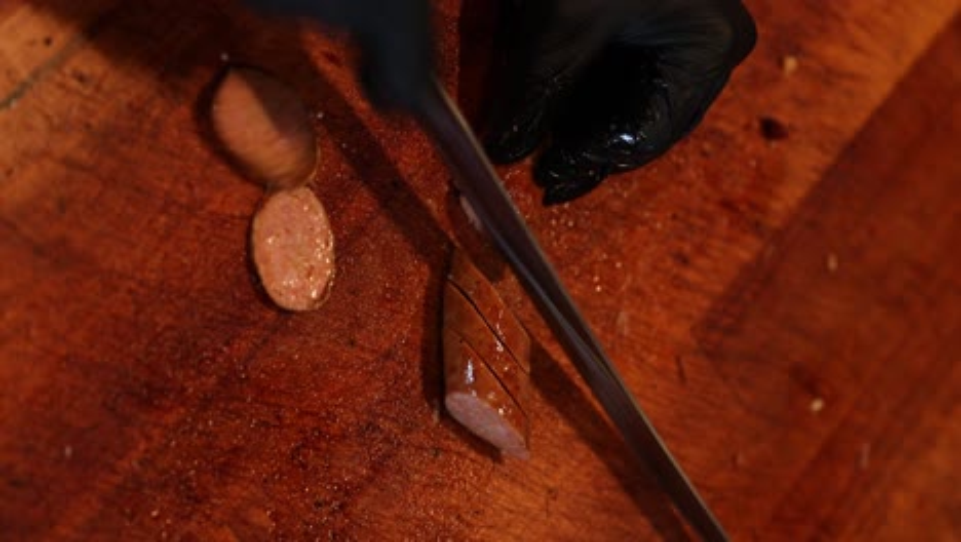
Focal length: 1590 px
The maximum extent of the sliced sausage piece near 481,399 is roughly 5.0 cm.
